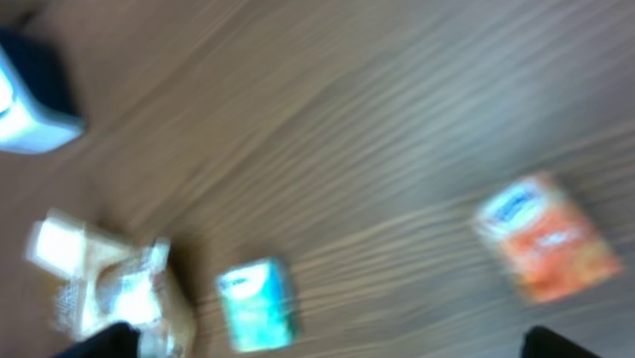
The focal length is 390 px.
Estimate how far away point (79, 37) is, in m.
0.42
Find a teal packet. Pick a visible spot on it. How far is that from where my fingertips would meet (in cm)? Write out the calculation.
Where the fingertips would meet: at (339, 344), depth ≈ 9.5 cm
Teal packet: at (251, 286), depth ≈ 33.5 cm
Ahead = object depth - fingertip depth = 33.5 - 9.5 = 24.0 cm
Right of the fingertips ≈ -7.6 cm
Down from the fingertips ≈ 3.8 cm
Straight-line distance = sqrt(ahead^2 + right^2 + down^2) = sqrt(24.0^2 + (-7.6)^2 + 3.8^2) = 25.5 cm
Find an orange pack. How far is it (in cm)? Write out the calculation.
Position in the image: (544, 237)
Opposite edges: (506, 188), (581, 290)
Apparent size = sqrt((581 - 506)^2 + (290 - 188)^2) = 127 px
Physical size ≈ 7.6 cm
Distance from the camera = focal length * physical size / apparent size = 390 * 7.6 / 127 = 23.3 cm
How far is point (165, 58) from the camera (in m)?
0.38
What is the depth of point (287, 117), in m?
0.33
